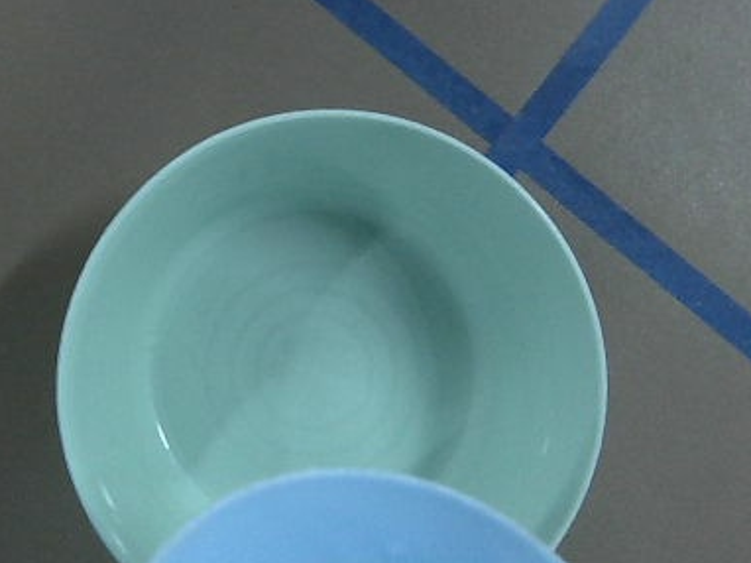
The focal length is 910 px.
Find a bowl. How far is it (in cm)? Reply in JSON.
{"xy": [331, 288], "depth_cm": 23.6}
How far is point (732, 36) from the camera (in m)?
0.250
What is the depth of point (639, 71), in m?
0.248
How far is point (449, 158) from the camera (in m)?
0.201
